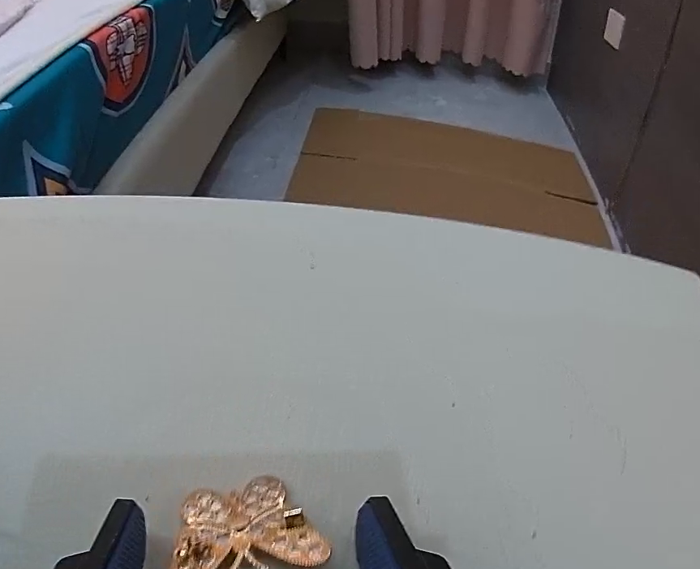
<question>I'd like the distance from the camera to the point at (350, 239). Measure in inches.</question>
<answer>7.7 inches</answer>
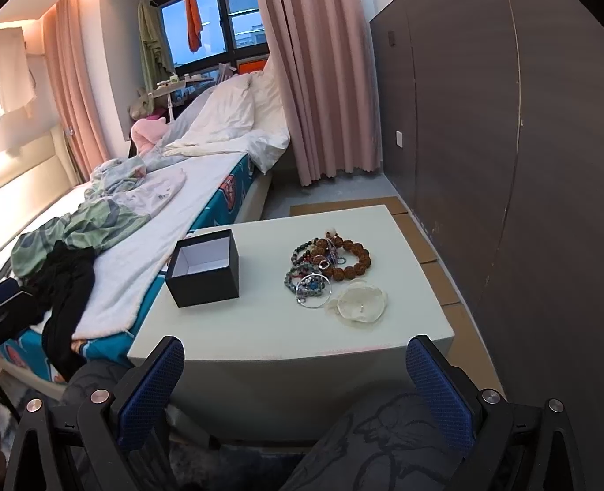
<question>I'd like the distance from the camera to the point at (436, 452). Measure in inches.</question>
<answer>6.8 inches</answer>
